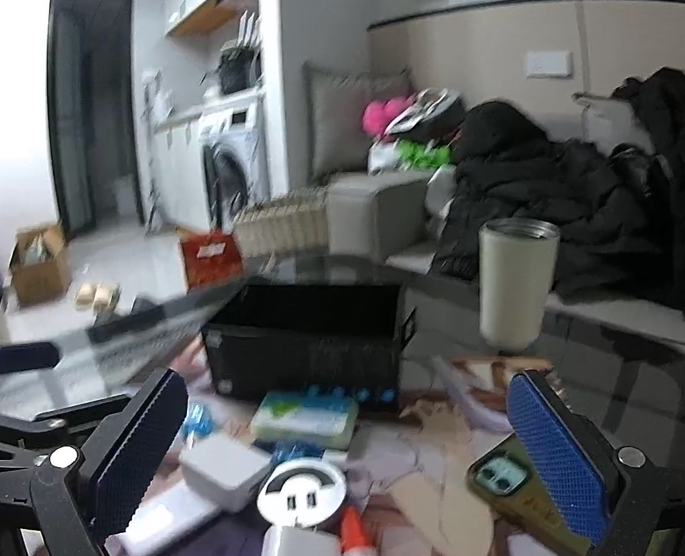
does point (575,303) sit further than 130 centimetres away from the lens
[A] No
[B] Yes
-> [A]
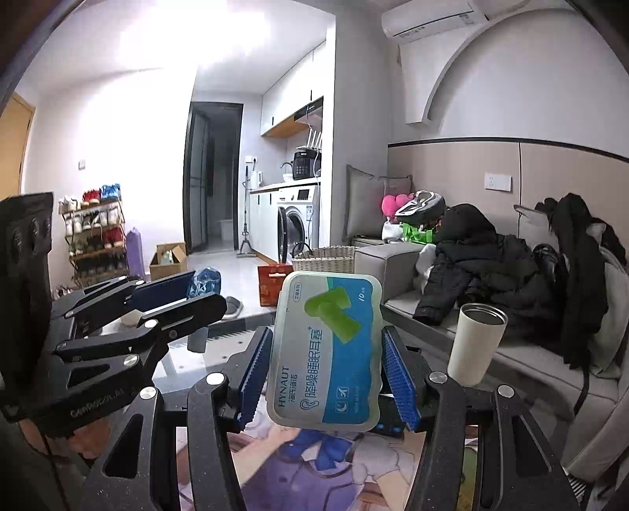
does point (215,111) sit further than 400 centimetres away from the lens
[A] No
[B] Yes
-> [A]
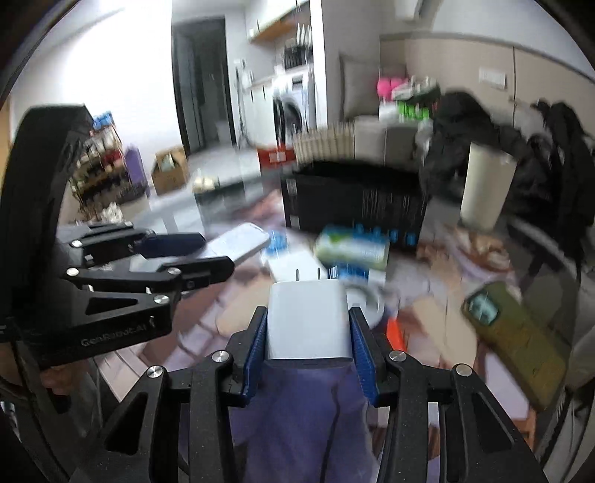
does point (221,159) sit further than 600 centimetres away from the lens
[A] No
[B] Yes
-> [A]
